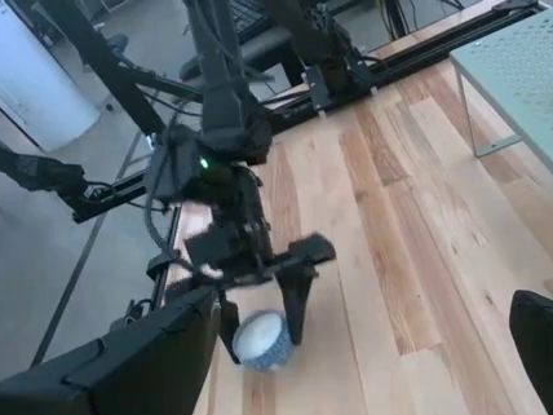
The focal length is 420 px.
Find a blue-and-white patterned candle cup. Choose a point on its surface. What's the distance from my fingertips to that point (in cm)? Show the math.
Where the fingertips would meet: at (367, 306), depth ≈ 10.9 cm
Blue-and-white patterned candle cup: at (262, 344), depth ≈ 41.3 cm
Ahead = object depth − fingertip depth = 41.3 − 10.9 = 30.4 cm
Right of the fingertips ≈ -7.3 cm
Down from the fingertips ≈ 8.9 cm
Distance = √(ahead² + right² + down²) = √(30.4² + (-7.3)² + 8.9²) = 32.5 cm
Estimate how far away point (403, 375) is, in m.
0.396
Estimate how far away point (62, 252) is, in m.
2.670
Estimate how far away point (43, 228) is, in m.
3.049
